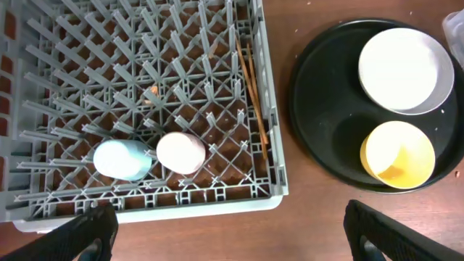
**Is the yellow bowl at pixel (396, 148) too wide to fit between gripper fingers opened all the way to 28 cm?
1) No 2) Yes**
1) No

**From the round black tray at pixel (336, 115), in which camera directions and by how much does the yellow bowl at pixel (396, 148) lie? Left/right, up/down, forward/back please.
1) right 10.9 cm, down 6.5 cm, back 2.6 cm 2) left 10.9 cm, down 6.5 cm, back 2.6 cm 3) right 10.9 cm, up 6.5 cm, back 2.6 cm 4) left 10.9 cm, up 6.5 cm, back 2.6 cm**
1) right 10.9 cm, down 6.5 cm, back 2.6 cm

